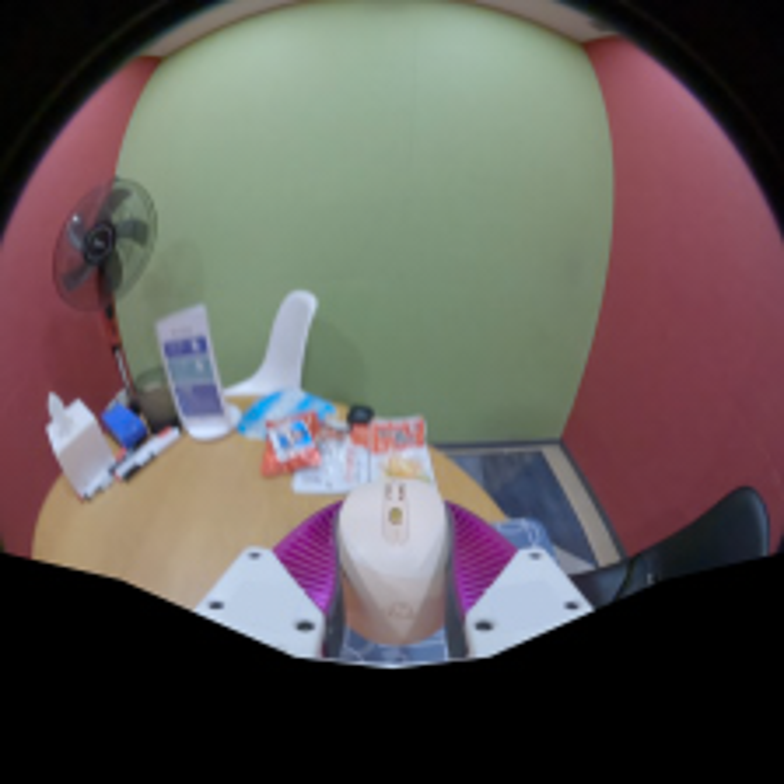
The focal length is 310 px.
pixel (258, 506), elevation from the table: 0.0 cm
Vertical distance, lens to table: 29.7 cm
